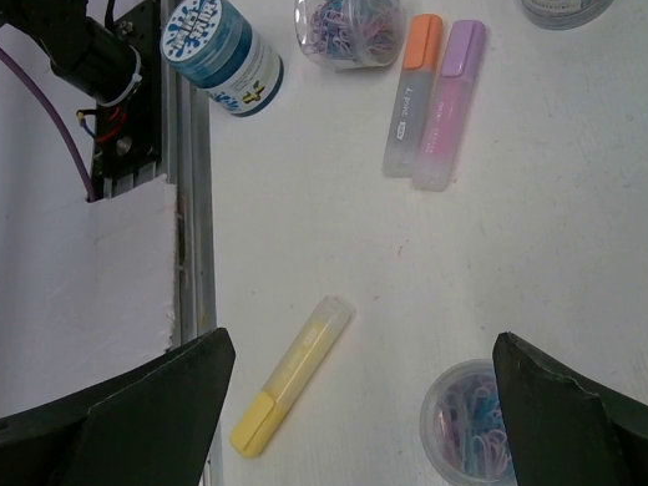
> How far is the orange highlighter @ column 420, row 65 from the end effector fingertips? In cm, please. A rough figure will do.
Right now, the orange highlighter @ column 420, row 65 is 24cm from the gripper tips.
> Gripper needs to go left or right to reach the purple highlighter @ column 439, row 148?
For alignment with the purple highlighter @ column 439, row 148, the direction of travel is right.
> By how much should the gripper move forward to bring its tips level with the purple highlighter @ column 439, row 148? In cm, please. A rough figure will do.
Projected onto the approach axis, the distance from the fingertips to the purple highlighter @ column 439, row 148 comes to 18cm.
